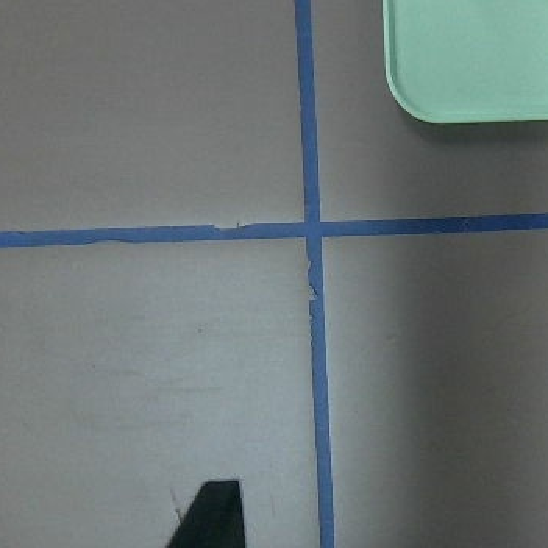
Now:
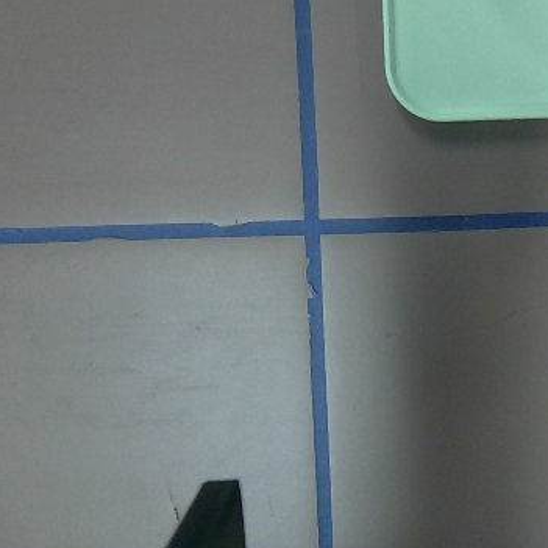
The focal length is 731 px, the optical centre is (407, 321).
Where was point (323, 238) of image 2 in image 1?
[325, 240]
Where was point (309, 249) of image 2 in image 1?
[310, 251]
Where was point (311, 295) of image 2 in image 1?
[312, 298]
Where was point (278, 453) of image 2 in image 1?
[280, 454]
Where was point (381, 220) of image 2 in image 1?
[382, 222]
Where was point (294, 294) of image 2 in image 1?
[295, 296]
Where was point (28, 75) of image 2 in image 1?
[31, 79]
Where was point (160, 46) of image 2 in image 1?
[161, 49]
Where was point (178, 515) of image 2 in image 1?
[180, 517]
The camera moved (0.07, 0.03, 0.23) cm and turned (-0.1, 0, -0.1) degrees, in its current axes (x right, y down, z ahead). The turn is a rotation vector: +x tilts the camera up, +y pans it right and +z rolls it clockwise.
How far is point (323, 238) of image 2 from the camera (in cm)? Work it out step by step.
Same point in image 1: (325, 240)
Lens distortion: small
Without the rotation = (325, 240) rotated by (0.1, 0, 0.1) degrees = (325, 239)
Parallax in x = 325 - 323 = 2 px, too small to triangulate
Depth ~ 48.0 cm
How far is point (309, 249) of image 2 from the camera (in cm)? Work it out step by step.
Same point in image 1: (310, 251)
Lens distortion: small
Without the rotation = (310, 251) rotated by (0.1, 0, 0.1) degrees = (310, 250)
Parallax in x = 310 - 309 = 1 px, too small to triangulate
Depth ~ 48.1 cm
